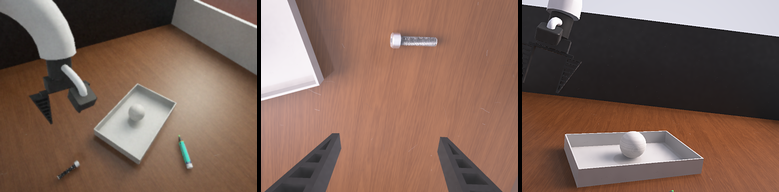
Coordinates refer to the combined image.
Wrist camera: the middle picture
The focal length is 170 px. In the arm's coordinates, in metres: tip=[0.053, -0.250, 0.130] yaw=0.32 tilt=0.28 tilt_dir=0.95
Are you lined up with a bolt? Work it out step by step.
Bolt: pixel (411, 40)
Going straight down, the gripper lands at: (370, 93)
Error right in the image ≈ 0.049 m
Error up in the image ≈ 0.070 m
Image right, in the arm's axes = (cos(yaw), sin(yaw)) = (cos(0.32), sin(0.32)) = (0.949, 0.315)
Image up, in the arm's axes = (-sin(yaw), cos(yaw)) = (-0.315, 0.949)
Move = error right × image right + error up × image up = 0.049 × (0.949, 0.315) + 0.070 × (-0.315, 0.949) = (0.024, 0.082) m
New position = tip + move = (0.053, -0.250) + (0.024, 0.082) = (0.077, -0.168) m
Distance to move = √(0.024² + 0.082²) = 0.085 m
Lined up (within 0.02 m)? 0.085 ≥ 0.02, so no
